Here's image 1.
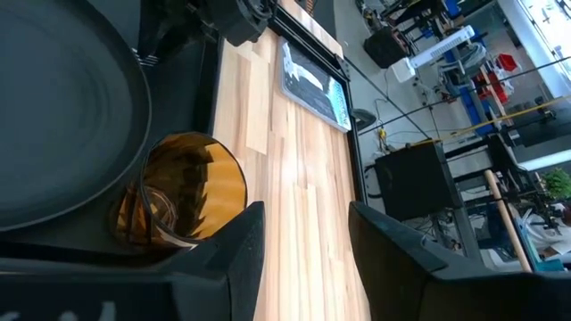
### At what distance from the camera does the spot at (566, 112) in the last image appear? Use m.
2.468

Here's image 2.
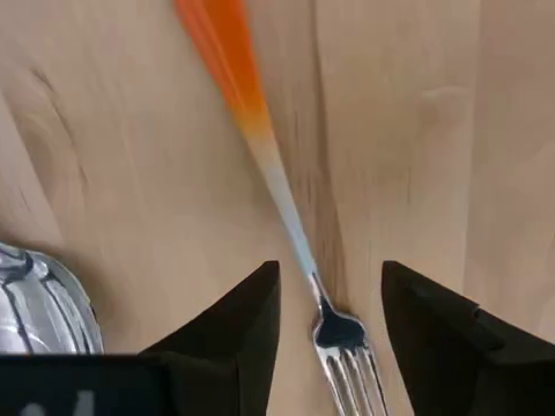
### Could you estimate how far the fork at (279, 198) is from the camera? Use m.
0.117

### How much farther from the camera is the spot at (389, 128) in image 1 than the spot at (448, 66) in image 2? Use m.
3.502

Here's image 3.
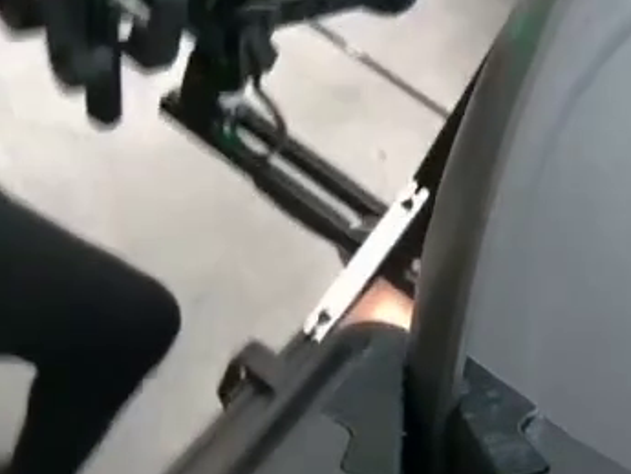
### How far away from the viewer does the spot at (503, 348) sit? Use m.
0.115

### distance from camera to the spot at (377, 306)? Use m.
0.518

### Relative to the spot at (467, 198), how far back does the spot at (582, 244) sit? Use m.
0.040

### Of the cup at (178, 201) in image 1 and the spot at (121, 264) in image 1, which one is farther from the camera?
cup at (178, 201) in image 1

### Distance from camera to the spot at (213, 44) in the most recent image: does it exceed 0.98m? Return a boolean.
false

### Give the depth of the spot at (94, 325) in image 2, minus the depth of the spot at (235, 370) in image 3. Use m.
-0.318

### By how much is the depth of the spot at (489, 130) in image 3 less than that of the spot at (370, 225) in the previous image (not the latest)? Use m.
0.039

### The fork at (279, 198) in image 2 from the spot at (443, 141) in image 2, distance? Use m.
0.053

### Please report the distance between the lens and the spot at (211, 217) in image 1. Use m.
0.265

